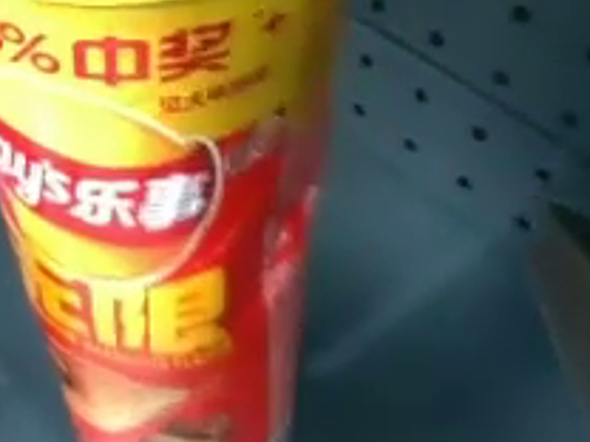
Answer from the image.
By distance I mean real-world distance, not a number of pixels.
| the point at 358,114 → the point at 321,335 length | 0.095 m |
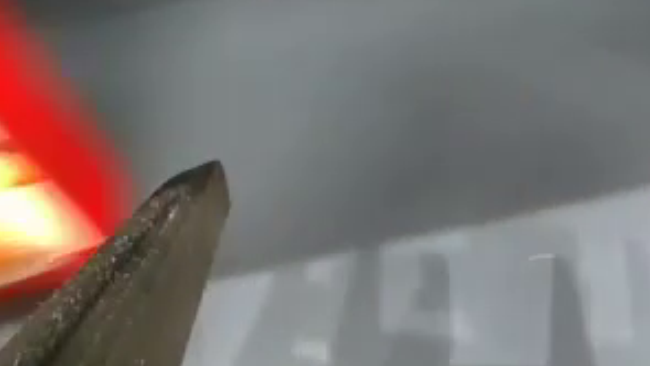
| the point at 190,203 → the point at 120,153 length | 0.224 m |
